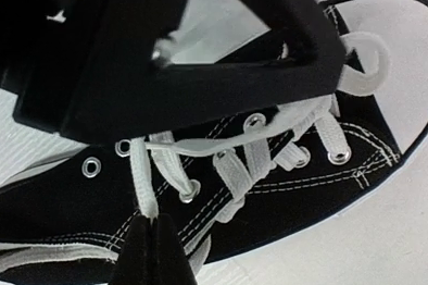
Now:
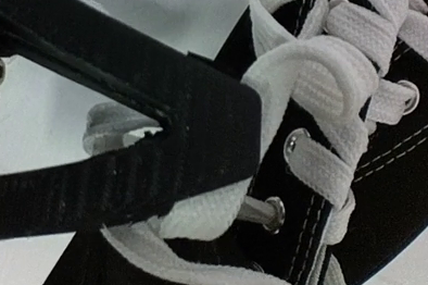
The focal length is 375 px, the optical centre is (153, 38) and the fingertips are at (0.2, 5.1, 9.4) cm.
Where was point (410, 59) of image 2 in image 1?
[314, 138]
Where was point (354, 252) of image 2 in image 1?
[227, 236]
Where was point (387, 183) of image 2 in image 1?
[266, 202]
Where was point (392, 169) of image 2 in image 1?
[273, 195]
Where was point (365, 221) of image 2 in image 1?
[245, 217]
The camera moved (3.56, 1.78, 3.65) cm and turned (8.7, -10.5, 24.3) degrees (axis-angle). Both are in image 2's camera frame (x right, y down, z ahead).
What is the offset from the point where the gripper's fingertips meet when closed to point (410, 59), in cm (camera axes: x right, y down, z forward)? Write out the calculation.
Match in image 1: (314, 138)
Lens distortion: large, but it has little effect on this depth
Without the rotation = (314, 138) rotated by (-8.7, 10.5, -24.3) degrees = (457, 111)
Parallax in y = 111 - 59 = 52 px
Pixels from centre = 111 - 38 = 73 px
Depth = (focal length * move down - pixels from centre * move ahead) / parallax = (375 * 1.78 - 73 * 3.65) / 52 = (667.5 - 266.45) / 52 = 401.05 / 52 = 7.7 cm
Right of the camera: about 6.3 cm
Down from the camera: about 0.5 cm
Offset = (right, down, depth) - fingertips = (6.3, 0.5, 7.7) - (0.2, 5.1, 9.4) = (6.1, -4.6, -1.7) cm
Is that point where the fingertips would close? no
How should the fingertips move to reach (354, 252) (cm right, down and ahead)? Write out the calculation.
Match in image 1: (227, 236)
Lens distortion: too large to triangulate
Depth by eye: about 8.1 cm
Right of the camera: about 5.5 cm
Down from the camera: about 5.9 cm
Offset = (right, down, depth) - fingertips = (5.5, 5.9, 8.1) - (0.2, 5.1, 9.4) = (5.3, 0.8, -1.3) cm
Is that point where the fingertips would close? no
